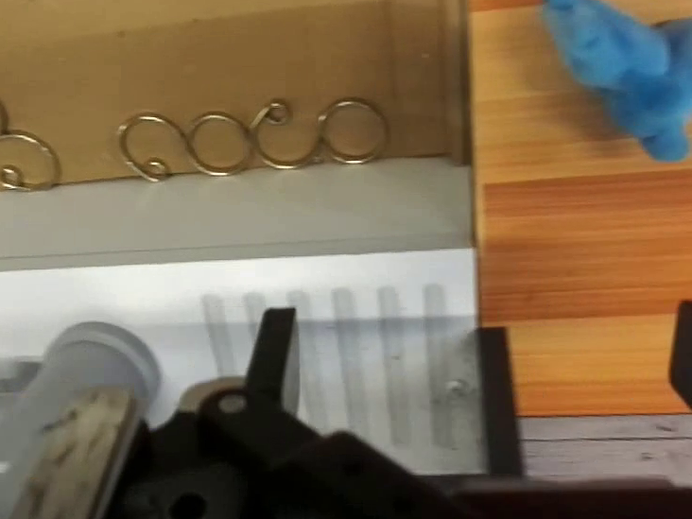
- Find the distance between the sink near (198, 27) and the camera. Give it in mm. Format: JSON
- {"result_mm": 359}
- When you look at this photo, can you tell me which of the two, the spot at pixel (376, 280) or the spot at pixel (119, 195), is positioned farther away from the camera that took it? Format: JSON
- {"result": "spot at pixel (119, 195)"}
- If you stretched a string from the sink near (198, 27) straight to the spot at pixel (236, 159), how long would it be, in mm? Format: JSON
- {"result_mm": 73}
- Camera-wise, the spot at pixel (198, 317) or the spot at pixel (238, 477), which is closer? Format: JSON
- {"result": "spot at pixel (238, 477)"}
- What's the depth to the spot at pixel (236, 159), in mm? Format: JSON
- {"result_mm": 395}
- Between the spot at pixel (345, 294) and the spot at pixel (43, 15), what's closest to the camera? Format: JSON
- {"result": "spot at pixel (345, 294)"}
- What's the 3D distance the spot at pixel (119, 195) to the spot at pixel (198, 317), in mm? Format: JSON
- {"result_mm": 105}
